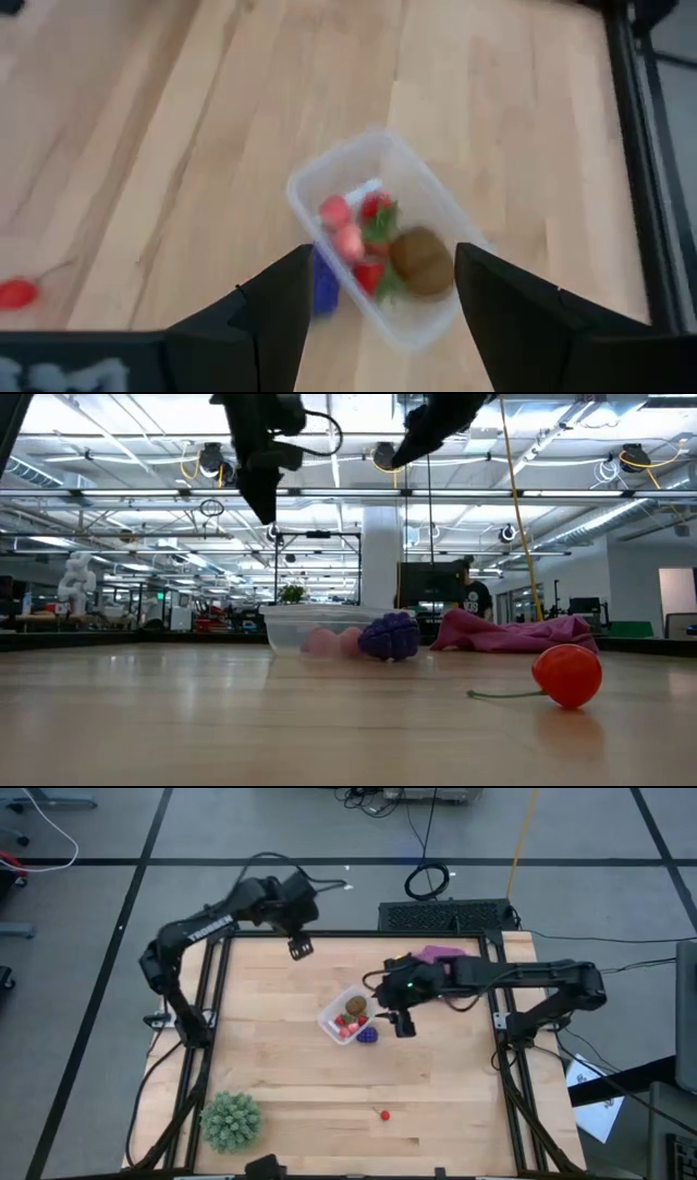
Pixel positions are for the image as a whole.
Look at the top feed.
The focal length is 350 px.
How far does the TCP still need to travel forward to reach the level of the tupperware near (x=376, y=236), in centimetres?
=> About 18.4 centimetres along the axis.
